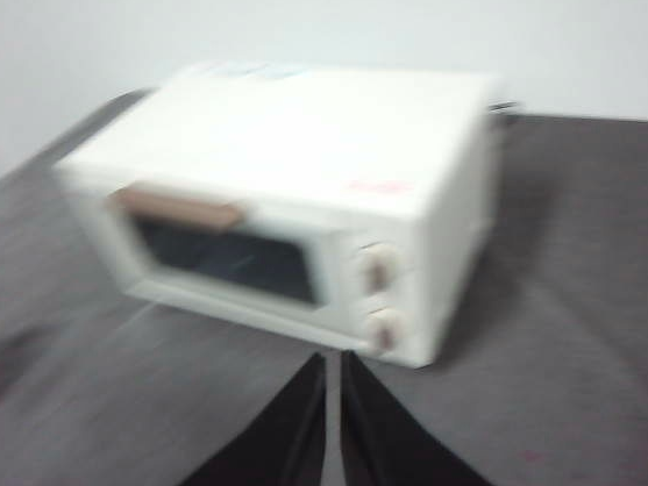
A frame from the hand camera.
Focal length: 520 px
As far as I can tell, the oven @ (299,199) is 40.0 cm from the camera.
Seen from the camera, the spot at (533,311) lies at a depth of 53.1 cm.
The scene depth at the spot at (166,274) is 59.6 cm.
